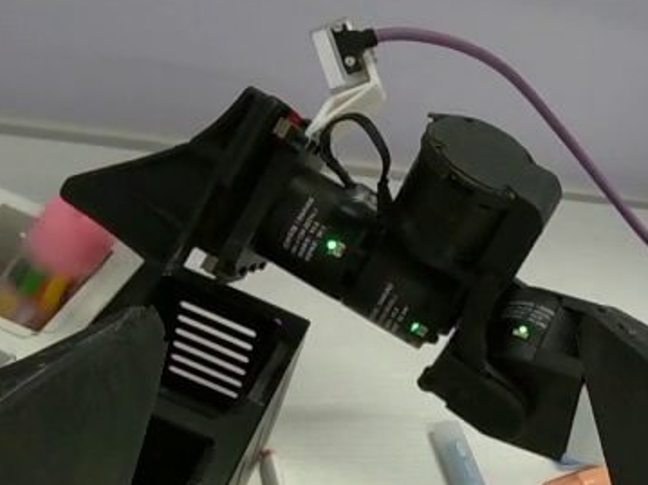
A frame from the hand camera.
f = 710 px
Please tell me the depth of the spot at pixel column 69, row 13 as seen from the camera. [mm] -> 673 millimetres.
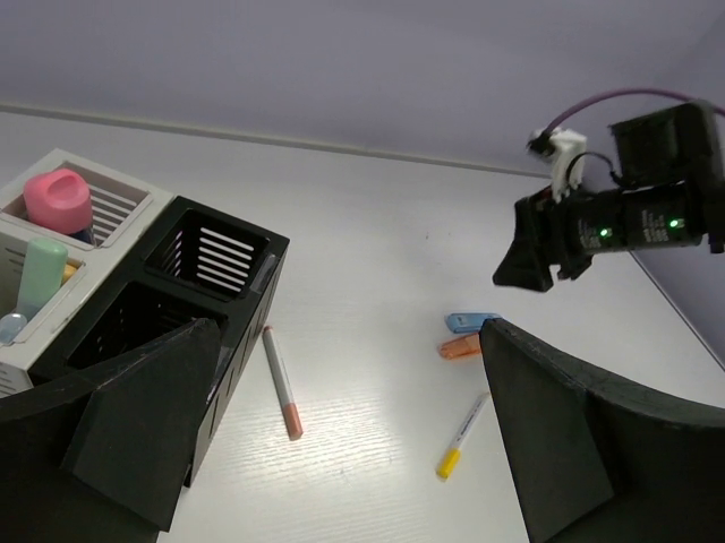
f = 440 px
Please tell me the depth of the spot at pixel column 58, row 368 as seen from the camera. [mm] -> 265 millimetres.
